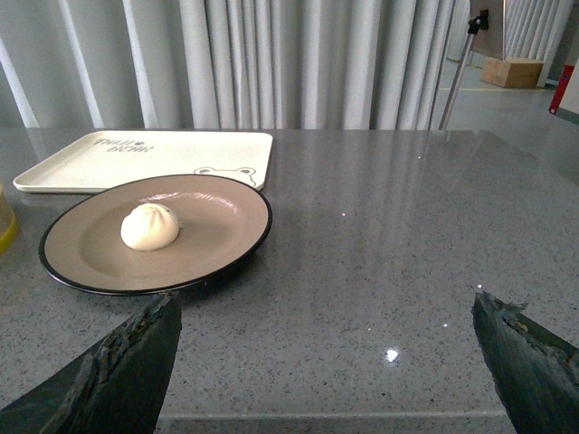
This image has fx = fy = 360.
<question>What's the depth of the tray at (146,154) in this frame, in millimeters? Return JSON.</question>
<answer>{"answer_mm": 664}</answer>
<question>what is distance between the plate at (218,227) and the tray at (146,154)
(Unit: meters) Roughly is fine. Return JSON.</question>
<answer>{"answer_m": 0.34}</answer>
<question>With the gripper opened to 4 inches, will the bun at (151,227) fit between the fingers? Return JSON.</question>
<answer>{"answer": true}</answer>
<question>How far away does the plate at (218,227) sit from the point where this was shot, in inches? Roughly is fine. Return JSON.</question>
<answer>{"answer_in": 16}</answer>
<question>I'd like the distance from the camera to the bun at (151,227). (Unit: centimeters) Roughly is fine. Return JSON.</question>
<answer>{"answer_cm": 36}</answer>
